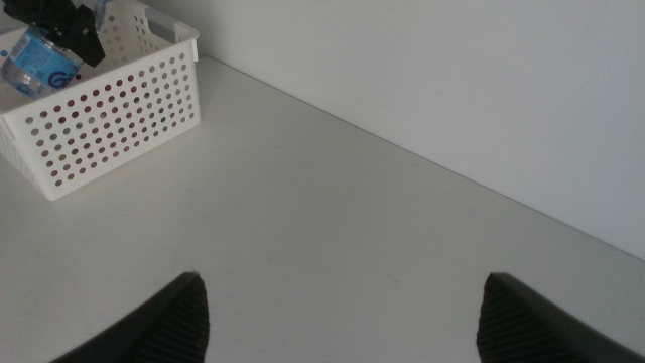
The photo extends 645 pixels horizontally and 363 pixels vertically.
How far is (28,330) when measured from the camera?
0.455 metres

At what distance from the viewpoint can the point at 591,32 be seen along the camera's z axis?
44.3 cm

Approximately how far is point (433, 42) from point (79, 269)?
48.8cm

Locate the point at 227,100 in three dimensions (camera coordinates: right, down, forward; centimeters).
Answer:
(-16.1, -13.5, 76.8)

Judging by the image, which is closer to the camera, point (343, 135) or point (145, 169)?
point (145, 169)

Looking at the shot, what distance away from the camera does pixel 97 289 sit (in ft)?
1.614

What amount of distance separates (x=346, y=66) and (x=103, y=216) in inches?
15.13

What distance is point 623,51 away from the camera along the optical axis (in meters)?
0.434

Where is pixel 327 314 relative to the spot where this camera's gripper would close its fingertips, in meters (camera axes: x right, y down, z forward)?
(-0.002, 0.108, 0.359)

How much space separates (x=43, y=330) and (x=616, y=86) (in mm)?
619

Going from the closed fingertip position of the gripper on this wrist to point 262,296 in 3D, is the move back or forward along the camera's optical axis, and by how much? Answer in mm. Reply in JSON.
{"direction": "forward", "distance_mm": 372}

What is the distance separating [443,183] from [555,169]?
0.139 m

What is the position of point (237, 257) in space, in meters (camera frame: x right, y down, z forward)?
(-0.099, 0.089, 0.528)

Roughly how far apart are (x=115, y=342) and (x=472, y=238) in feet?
1.723

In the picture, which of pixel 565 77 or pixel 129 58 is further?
pixel 129 58

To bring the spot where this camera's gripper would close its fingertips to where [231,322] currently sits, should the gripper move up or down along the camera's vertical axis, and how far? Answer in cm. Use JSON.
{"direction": "down", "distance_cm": 11.4}

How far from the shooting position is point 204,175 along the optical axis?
2.059 ft

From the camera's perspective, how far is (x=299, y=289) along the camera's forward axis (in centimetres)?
49.8

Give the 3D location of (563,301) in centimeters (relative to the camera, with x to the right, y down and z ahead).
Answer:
(25.9, 13.1, 49.3)

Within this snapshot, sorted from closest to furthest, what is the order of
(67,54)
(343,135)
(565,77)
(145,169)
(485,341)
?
(485,341) → (565,77) → (67,54) → (145,169) → (343,135)

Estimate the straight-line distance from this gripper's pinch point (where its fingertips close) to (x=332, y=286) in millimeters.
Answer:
393

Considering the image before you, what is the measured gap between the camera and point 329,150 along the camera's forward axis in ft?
2.214

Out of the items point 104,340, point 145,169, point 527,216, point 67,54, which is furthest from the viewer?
point 145,169

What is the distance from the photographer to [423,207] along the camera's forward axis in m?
0.593

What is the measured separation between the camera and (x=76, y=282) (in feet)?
1.633

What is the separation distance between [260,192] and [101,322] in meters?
0.238

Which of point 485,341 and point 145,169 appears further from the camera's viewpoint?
point 145,169
